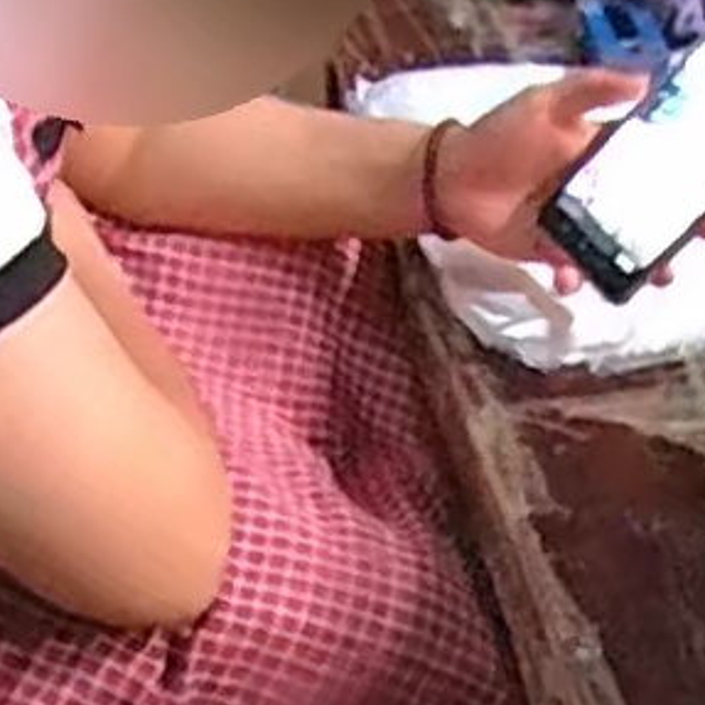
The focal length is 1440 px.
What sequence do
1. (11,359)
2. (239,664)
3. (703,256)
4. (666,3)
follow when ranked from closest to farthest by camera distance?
(11,359) < (239,664) < (703,256) < (666,3)

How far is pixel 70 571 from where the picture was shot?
560 millimetres

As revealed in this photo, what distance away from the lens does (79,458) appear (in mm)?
532

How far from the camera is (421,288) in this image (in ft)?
2.672

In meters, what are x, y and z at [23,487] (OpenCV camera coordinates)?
(-0.121, 0.050, 0.527)

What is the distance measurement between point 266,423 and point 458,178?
0.166 meters

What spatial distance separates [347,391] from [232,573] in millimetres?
202

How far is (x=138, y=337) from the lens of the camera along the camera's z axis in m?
0.694

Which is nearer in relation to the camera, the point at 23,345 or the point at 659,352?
the point at 23,345

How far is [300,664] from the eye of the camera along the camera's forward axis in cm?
65.3

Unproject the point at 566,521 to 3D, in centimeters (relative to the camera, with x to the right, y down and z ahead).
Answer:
(9.8, 7.7, 65.7)

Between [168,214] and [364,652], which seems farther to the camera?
[168,214]

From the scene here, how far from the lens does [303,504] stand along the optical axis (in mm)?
699

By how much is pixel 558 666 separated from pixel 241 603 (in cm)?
14.6

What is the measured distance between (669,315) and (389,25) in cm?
38.4

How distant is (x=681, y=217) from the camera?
708 mm

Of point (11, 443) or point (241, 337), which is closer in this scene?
point (11, 443)

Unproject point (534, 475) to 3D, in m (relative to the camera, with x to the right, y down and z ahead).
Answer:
(0.086, 0.058, 0.684)

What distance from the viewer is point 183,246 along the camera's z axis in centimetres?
86.0

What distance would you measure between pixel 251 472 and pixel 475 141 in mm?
212

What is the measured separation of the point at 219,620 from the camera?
0.637m

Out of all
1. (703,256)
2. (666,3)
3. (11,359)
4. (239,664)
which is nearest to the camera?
(11,359)

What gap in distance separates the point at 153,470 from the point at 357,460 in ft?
0.793
